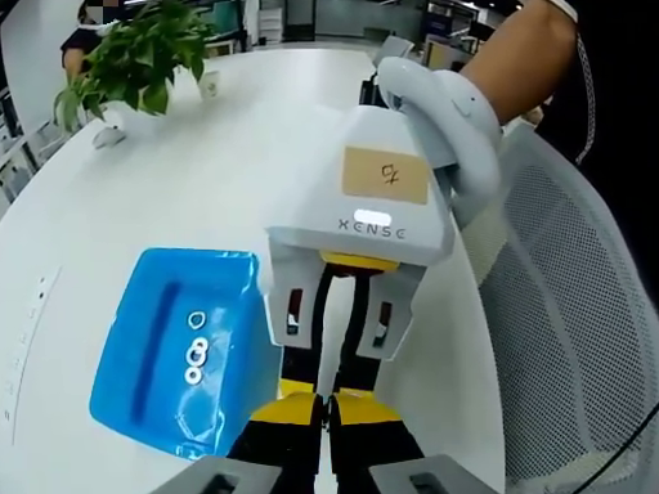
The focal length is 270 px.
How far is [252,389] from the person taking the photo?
0.196m

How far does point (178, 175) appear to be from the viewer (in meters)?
0.387

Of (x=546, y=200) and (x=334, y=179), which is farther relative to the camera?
(x=546, y=200)

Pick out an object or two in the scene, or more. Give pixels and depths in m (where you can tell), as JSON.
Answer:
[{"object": "mesh chair", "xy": [575, 296]}, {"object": "container", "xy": [139, 349], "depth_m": 0.193}]

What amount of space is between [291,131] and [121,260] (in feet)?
1.208

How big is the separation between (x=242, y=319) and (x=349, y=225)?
0.150m

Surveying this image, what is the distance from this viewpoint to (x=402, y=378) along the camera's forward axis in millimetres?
208

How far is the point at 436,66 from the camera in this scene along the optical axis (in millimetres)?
4037

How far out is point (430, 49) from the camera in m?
3.980

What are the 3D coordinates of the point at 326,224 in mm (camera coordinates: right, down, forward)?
(-1, -6, 74)

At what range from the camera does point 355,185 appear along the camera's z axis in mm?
73

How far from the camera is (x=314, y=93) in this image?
65.2 cm

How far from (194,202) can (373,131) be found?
33.4 centimetres

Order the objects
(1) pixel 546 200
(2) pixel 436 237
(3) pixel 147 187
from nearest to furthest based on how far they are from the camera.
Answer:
(2) pixel 436 237, (1) pixel 546 200, (3) pixel 147 187

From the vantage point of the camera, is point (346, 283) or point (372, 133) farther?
point (346, 283)

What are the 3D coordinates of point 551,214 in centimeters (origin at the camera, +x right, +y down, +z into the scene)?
(25.4, -4.5, 23.4)

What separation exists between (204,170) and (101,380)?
1.128 feet

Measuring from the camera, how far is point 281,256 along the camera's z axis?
0.140 m
